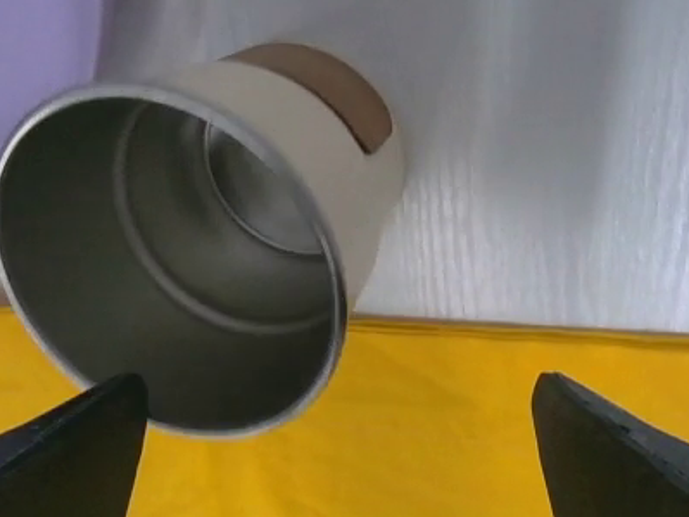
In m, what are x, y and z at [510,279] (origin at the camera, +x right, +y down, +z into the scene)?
(0.049, 0.006, 0.200)

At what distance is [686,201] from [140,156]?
14.3 cm

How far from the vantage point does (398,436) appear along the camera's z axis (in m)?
0.234

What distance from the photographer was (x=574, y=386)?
5.13 inches

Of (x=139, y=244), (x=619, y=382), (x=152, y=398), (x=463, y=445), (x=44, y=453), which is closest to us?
(x=44, y=453)

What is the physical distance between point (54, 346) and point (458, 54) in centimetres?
12.3

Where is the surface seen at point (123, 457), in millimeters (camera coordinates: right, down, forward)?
(-43, 39, 131)

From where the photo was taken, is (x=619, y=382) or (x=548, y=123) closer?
(x=548, y=123)

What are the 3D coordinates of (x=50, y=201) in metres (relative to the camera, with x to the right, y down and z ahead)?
(-0.065, -0.012, 0.150)

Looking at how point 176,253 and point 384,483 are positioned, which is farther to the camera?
point 384,483

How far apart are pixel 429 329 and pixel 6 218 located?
0.411 ft

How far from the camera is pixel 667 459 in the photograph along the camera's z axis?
0.093 meters

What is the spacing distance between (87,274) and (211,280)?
0.037 m

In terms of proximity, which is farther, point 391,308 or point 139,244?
point 391,308

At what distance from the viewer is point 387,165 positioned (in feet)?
0.581

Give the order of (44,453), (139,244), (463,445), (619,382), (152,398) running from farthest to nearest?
1. (463,445)
2. (619,382)
3. (139,244)
4. (152,398)
5. (44,453)

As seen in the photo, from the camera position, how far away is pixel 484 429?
22.3cm

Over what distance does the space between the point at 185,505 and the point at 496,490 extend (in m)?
0.132

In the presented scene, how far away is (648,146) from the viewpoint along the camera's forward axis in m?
0.175

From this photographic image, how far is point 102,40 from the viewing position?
8.01 inches

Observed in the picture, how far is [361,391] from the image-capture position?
0.758 ft

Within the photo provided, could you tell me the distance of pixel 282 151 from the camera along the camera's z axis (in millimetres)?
122

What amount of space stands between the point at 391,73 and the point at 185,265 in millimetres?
77
